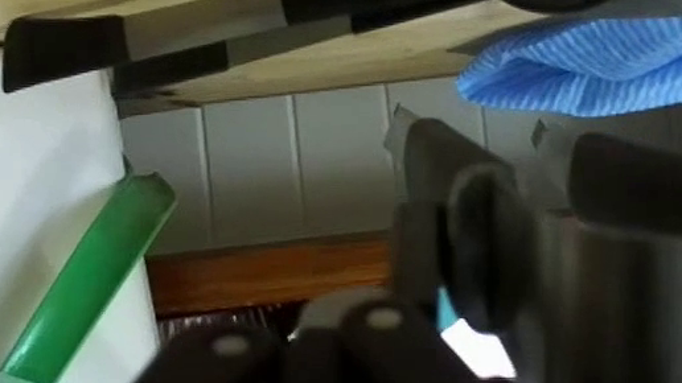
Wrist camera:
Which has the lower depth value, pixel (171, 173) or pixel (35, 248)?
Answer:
pixel (35, 248)
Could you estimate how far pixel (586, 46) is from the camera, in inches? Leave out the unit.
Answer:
21
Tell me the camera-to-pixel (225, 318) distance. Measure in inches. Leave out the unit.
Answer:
28
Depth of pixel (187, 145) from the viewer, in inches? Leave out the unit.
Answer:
34
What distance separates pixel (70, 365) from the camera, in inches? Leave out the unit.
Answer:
17
